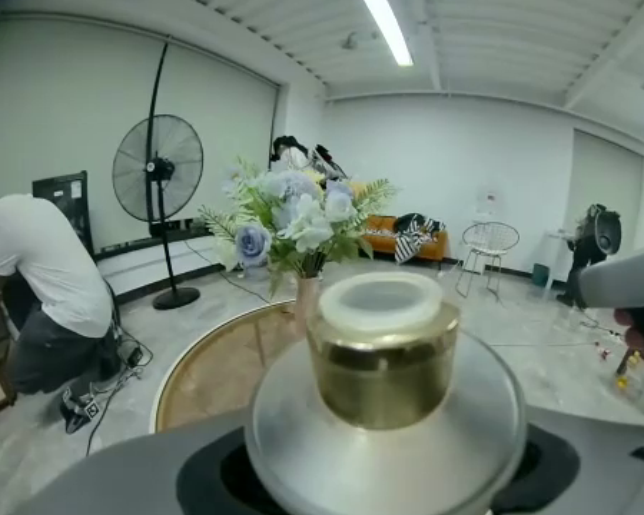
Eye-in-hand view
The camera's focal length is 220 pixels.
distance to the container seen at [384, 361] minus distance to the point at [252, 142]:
-9.1 feet
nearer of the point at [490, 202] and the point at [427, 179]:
The point at [490, 202]
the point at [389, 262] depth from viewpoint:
9.6 feet
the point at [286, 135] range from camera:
9.9 feet
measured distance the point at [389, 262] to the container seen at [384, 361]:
9.8 feet
